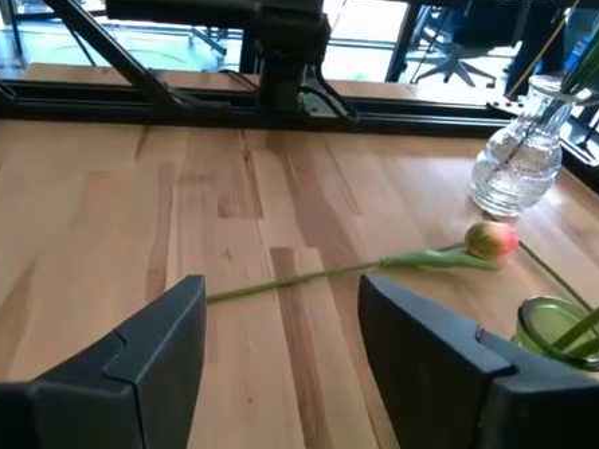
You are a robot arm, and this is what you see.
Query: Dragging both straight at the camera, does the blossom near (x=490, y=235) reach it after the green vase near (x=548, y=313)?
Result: Yes
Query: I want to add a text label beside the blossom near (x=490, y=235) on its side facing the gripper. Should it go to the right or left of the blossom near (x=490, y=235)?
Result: Left
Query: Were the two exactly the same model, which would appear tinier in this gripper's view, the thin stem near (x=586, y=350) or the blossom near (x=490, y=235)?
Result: The blossom
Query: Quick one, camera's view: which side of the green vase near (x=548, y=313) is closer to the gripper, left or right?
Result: Left
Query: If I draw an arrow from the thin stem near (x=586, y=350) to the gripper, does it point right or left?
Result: Left
